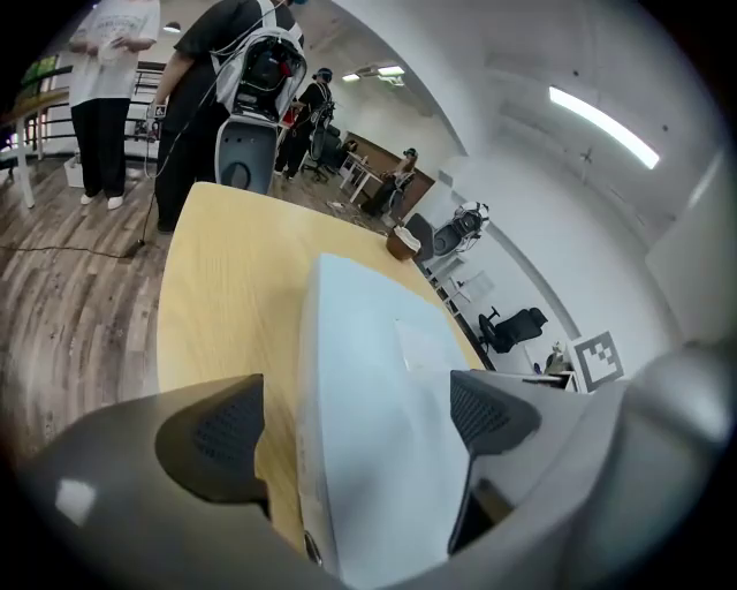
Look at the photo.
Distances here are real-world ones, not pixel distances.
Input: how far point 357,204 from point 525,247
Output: 3.42m
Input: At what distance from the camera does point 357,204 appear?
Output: 3.73m
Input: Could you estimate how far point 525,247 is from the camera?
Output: 2.14m
